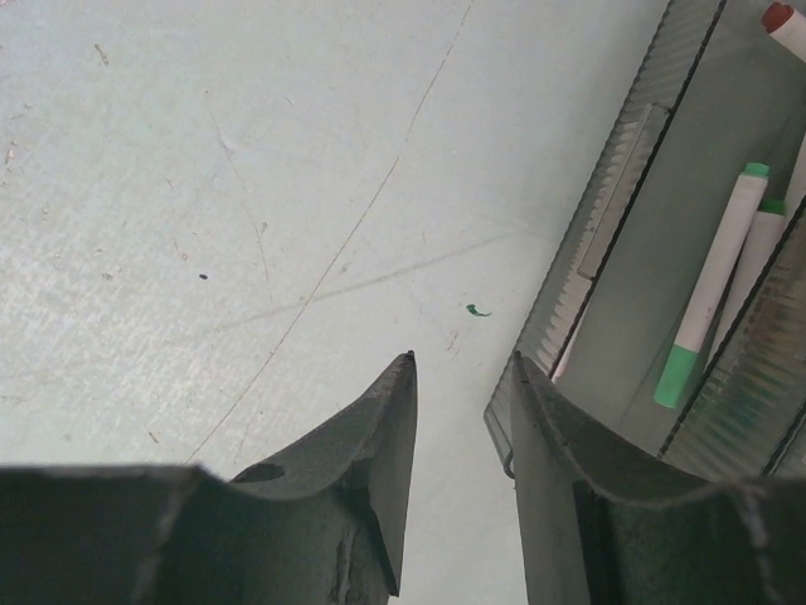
Distance, please: fingertips to the white marker at column 792, row 30. ~21.7 cm
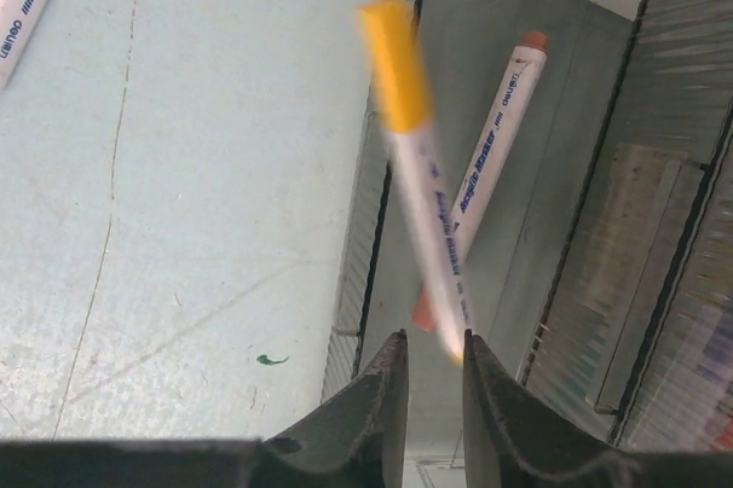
Distance, please: fingertips to the white marker at column 4, row 21. ~16.0 cm
